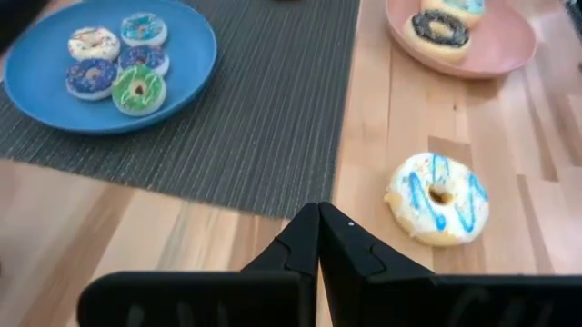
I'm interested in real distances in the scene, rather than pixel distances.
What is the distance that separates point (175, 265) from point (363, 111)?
229 mm

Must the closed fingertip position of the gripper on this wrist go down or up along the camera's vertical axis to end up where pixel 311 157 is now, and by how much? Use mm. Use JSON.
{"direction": "up", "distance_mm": 28}

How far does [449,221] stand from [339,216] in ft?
0.55

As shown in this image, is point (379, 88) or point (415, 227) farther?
point (379, 88)

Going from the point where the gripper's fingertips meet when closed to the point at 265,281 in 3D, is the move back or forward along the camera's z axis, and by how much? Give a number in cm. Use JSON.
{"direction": "back", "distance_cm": 7.4}

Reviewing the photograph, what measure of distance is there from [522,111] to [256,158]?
0.30m

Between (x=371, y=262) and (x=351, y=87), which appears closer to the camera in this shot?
(x=371, y=262)

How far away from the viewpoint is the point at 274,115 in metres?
0.30

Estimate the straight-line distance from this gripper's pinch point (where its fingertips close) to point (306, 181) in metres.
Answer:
0.16

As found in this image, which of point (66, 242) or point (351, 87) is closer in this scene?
point (66, 242)

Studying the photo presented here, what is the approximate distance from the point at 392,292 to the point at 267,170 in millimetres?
226

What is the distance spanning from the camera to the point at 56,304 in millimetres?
203

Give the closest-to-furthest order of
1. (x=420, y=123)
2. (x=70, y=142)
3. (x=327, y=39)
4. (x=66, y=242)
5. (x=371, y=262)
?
1. (x=371, y=262)
2. (x=66, y=242)
3. (x=70, y=142)
4. (x=420, y=123)
5. (x=327, y=39)

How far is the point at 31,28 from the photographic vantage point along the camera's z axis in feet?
0.97

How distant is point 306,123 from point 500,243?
203 mm

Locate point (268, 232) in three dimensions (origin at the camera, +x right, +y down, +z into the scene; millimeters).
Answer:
(-20, 52, 239)

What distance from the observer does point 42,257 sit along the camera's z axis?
0.22 metres

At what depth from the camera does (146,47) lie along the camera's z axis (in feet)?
1.01

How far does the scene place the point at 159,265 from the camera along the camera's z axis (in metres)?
0.22

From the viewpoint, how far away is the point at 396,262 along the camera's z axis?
0.06m

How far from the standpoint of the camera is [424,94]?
331 mm

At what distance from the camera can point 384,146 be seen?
0.29m

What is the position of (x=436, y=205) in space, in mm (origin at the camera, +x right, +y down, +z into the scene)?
(111, 30, 228)

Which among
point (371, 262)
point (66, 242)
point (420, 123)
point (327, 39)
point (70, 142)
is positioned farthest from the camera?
point (327, 39)

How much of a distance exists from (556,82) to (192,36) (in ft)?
1.45

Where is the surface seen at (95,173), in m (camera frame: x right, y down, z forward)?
(-0.172, 0.006, 0.252)

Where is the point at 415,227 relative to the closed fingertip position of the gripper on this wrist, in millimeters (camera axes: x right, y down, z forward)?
(85, 28, 119)
